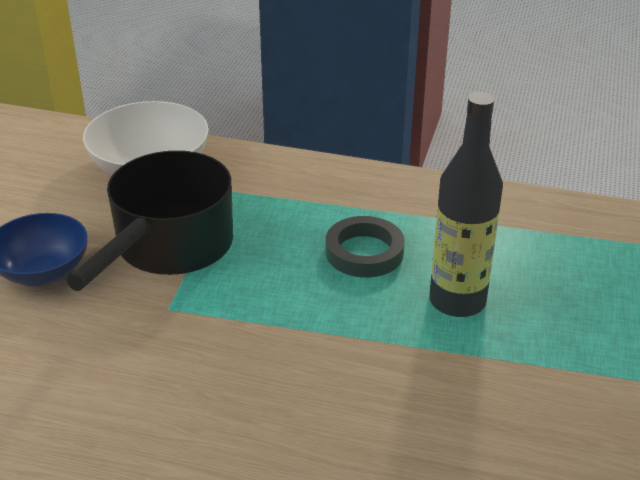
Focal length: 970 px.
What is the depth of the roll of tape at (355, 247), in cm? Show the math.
True span ≈ 10.8 cm
Edges: (325, 247), (403, 247)
Span in the image = 403 - 325 = 78 px
Depth = focal length × true span / span in the image = 970 × 10.8 / 78 = 134.3 cm
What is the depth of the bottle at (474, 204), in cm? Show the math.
True span ≈ 7.3 cm
Edges: (438, 200), (499, 208)
Span in the image = √((499 - 438)² + (208 - 200)²) = 62 px
Depth = focal length × true span / span in the image = 970 × 7.3 / 62 = 114.2 cm
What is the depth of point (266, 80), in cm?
278.0
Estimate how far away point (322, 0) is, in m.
2.586
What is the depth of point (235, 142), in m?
1.603
